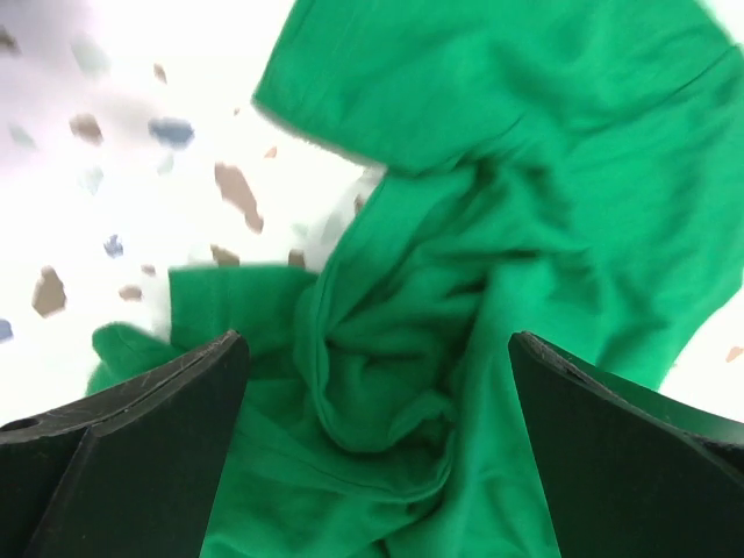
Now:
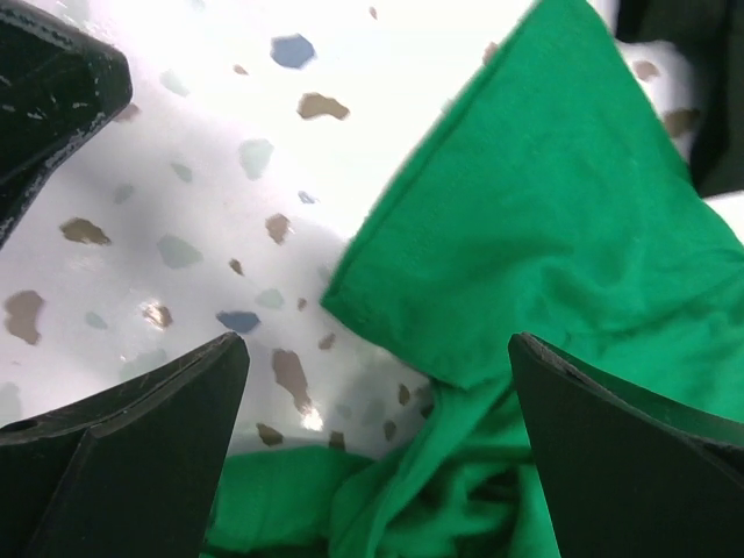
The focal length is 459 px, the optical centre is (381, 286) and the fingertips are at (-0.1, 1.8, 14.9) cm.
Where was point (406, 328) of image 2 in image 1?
[343, 113]
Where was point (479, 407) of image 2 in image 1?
[433, 196]
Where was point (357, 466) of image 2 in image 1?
[315, 279]
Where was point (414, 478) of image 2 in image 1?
[365, 270]
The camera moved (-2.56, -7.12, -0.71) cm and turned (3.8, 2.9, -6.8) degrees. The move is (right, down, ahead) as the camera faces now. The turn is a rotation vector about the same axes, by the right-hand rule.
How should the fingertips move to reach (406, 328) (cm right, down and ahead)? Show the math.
Same point in image 1: (343, 113)
Lens distortion: small
With the camera's turn undone = (343, 113) rotated by (-3.8, -2.9, 6.8) degrees = (339, 142)
Shift in y = 142 - 328 = -186 px
Pixels from centre = 142 - 286 = -144 px
Depth = (focal length * move down - pixels from centre * move ahead) / shift = (459 * (-7.12) - (-144) * (-0.71)) / (-186) = (-3268.08 - 102.24) / (-186) = -3370.32 / (-186) = 18.1 cm
Right of the camera = (x - centre x) * depth / focal length = (406 - 381) * 18.1 / 459 = 1.0 cm
Down from the camera = (y - centre y) * depth / focal length = (328 - 286) * 18.1 / 459 = 1.7 cm
Offset = (right, down, depth) - fingertips = (1.0, 1.7, 18.1) - (-0.1, 1.8, 14.9) = (1.1, -0.1, 3.2) cm
If I closed now, would that point be between the fingertips? no
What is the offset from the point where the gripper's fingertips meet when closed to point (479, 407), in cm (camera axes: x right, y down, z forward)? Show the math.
Same point in image 1: (433, 196)
Lens distortion: small
With the camera's turn undone = (433, 196) rotated by (-3.8, -2.9, 6.8) degrees = (418, 233)
Shift in y = 233 - 407 = -174 px
Pixels from centre = 233 - 286 = -53 px
Depth = (focal length * move down - pixels from centre * move ahead) / shift = (459 * (-7.12) - (-53) * (-0.71)) / (-174) = (-3268.08 - 37.63) / (-174) = -3305.71 / (-174) = 19.0 cm
Right of the camera = (x - centre x) * depth / focal length = (479 - 381) * 19.0 / 459 = 4.1 cm
Down from the camera = (y - centre y) * depth / focal length = (407 - 286) * 19.0 / 459 = 5.0 cm
Offset = (right, down, depth) - fingertips = (4.1, 5.0, 19.0) - (-0.1, 1.8, 14.9) = (4.2, 3.2, 4.1) cm
If I closed now, would that point be between the fingertips? no
